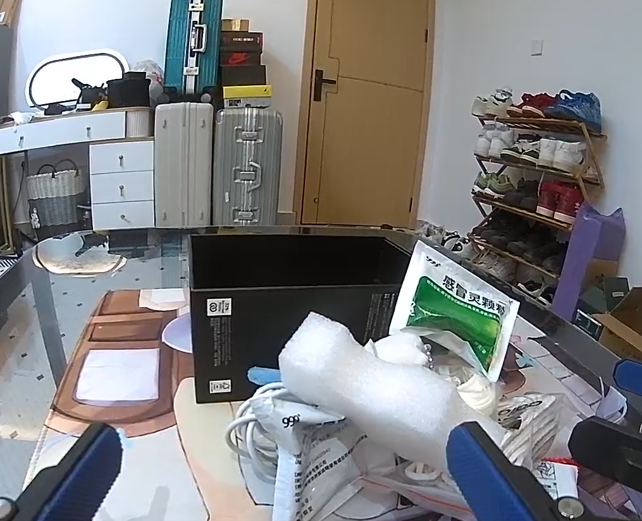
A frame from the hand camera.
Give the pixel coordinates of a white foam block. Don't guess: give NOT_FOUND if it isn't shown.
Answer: (369, 385)
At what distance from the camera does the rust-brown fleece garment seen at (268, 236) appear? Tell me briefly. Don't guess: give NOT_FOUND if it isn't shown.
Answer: NOT_FOUND
